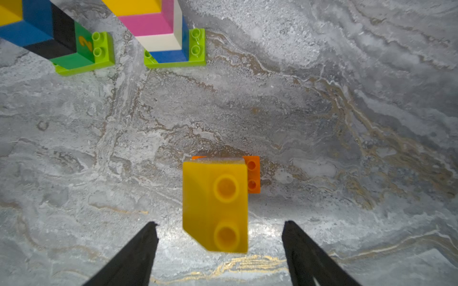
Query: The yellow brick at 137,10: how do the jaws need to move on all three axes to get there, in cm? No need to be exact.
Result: My fingers reach the yellow brick at 137,10 once I move 5 cm left, 11 cm up and 6 cm forward.
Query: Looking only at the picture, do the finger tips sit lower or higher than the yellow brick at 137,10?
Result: The finger tips are lower in the picture.
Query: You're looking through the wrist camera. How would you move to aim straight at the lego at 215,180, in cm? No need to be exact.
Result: For the TCP to aim directly at the lego at 215,180, the required in-plane correction is 0 cm left and 5 cm up.
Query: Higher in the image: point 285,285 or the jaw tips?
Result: In the image, the jaw tips appear higher than point 285,285.
